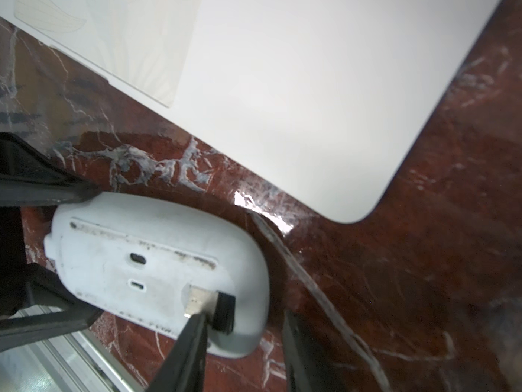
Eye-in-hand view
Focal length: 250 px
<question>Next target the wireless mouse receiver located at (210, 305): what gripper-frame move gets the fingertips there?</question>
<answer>Left: 1.3 cm, up: 0.9 cm and forward: 0.2 cm.</answer>
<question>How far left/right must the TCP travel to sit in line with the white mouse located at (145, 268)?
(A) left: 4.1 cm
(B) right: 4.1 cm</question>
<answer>(A)</answer>
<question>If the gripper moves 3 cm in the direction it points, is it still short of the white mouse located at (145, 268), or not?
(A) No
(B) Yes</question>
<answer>(A)</answer>
